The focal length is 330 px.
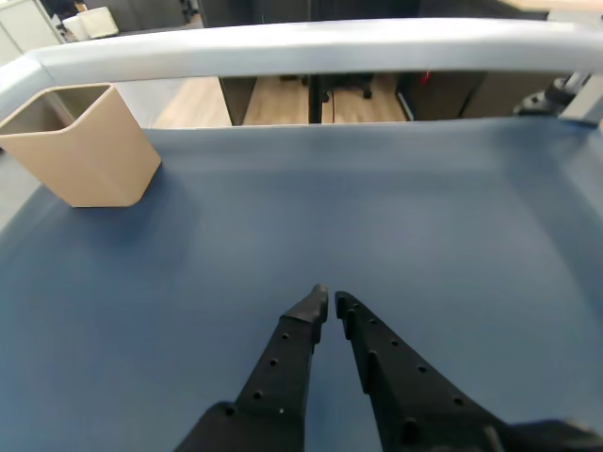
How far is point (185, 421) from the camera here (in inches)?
7.82

